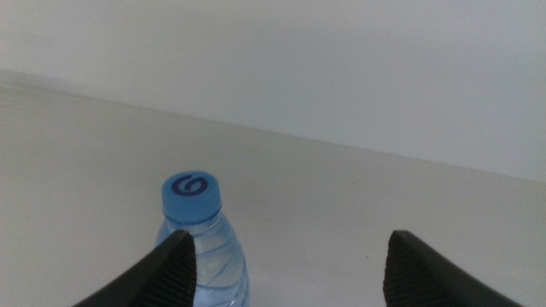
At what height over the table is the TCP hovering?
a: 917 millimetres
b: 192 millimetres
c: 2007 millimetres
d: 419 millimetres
b
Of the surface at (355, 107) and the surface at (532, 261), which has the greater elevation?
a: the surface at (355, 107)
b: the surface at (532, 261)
a
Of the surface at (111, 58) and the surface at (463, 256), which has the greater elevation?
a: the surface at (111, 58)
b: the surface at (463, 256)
a
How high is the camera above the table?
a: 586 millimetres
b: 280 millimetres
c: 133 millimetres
b
